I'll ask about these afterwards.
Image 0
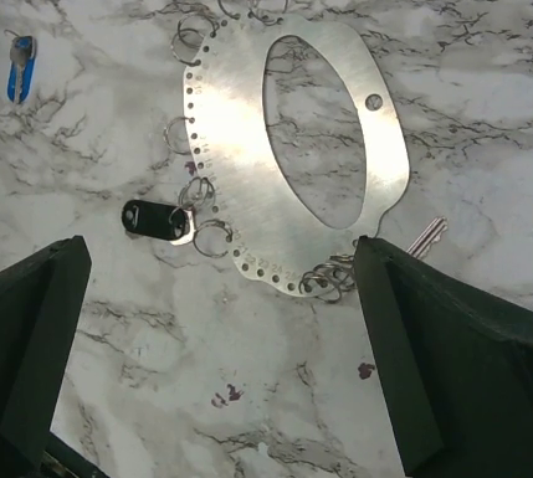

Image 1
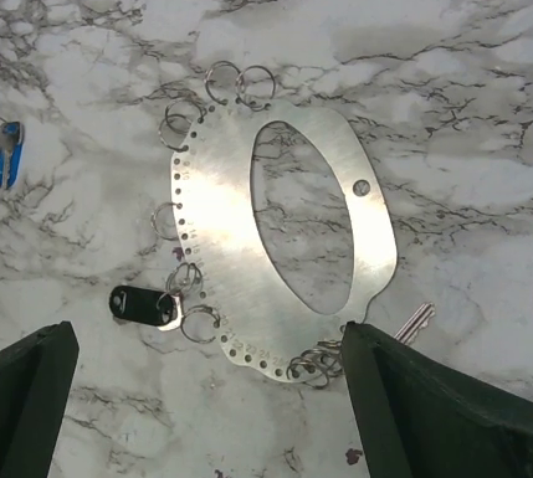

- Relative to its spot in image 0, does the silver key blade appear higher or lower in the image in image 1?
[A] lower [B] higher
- [A] lower
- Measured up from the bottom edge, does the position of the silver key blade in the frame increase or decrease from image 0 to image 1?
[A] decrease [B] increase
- [A] decrease
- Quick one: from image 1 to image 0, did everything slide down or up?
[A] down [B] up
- [B] up
